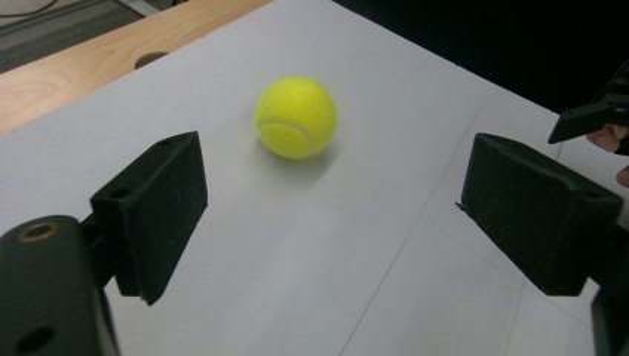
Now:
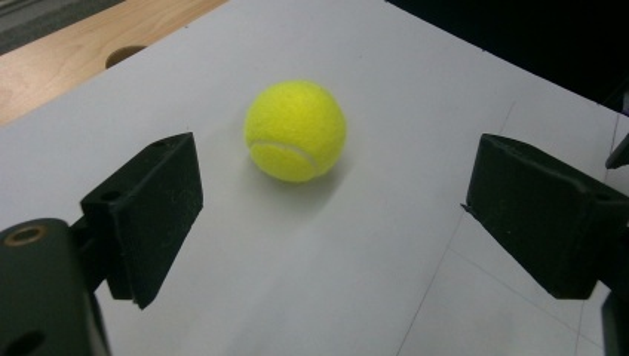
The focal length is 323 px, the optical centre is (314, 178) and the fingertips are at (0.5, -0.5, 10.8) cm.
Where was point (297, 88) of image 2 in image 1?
[299, 80]
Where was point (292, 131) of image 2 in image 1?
[294, 113]
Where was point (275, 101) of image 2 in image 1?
[280, 90]
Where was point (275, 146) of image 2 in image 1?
[279, 125]
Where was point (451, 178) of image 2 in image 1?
[428, 165]
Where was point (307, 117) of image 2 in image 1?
[306, 103]
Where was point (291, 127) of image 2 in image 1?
[293, 110]
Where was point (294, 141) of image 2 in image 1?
[295, 121]
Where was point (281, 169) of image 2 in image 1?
[283, 146]
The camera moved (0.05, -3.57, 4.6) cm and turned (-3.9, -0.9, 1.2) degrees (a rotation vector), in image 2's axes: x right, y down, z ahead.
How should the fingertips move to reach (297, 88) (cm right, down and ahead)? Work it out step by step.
Match in image 1: (299, 80)
Lens distortion: small
Without the rotation = (299, 80) rotated by (3.9, 0.9, -1.2) degrees = (301, 56)
Shift in y = 56 - 88 = -32 px
Pixels from centre = 56 - 178 = -122 px
Depth = (focal length * move down - pixels from centre * move ahead) / shift = (323 * (-3.57) - (-122) * 4.6) / (-32) = (-1153.11 - (-561.2)) / (-32) = -591.91 / (-32) = 18.5 cm
Right of the camera = (x - centre x) * depth / focal length = (297 - 314) * 18.5 / 323 = -1.0 cm
Down from the camera = (y - centre y) * depth / focal length = (88 - 178) * 18.5 / 323 = -5.2 cm
From the fingertips = (right, down, depth) - fingertips = (-1.0, -5.2, 18.5) - (0.5, -0.5, 10.8) = (-1.5, -4.7, 7.7) cm
If I closed now, would that point be between the fingertips? no
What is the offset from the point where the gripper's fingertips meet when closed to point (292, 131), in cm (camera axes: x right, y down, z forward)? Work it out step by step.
Match in image 1: (294, 113)
Lens distortion: small
Without the rotation = (294, 113) rotated by (3.9, 0.9, -1.2) degrees = (297, 90)
Shift in y = 90 - 131 = -41 px
Pixels from centre = 90 - 178 = -88 px
Depth = (focal length * move down - pixels from centre * move ahead) / shift = (323 * (-3.57) - (-88) * 4.6) / (-41) = (-1153.11 - (-404.8)) / (-41) = -748.31 / (-41) = 18.3 cm
Right of the camera = (x - centre x) * depth / focal length = (292 - 314) * 18.3 / 323 = -1.2 cm
Down from the camera = (y - centre y) * depth / focal length = (131 - 178) * 18.3 / 323 = -2.7 cm
From the fingertips = (right, down, depth) - fingertips = (-1.2, -2.7, 18.3) - (0.5, -0.5, 10.8) = (-1.7, -2.2, 7.5) cm
If I closed now, would that point be between the fingertips? no
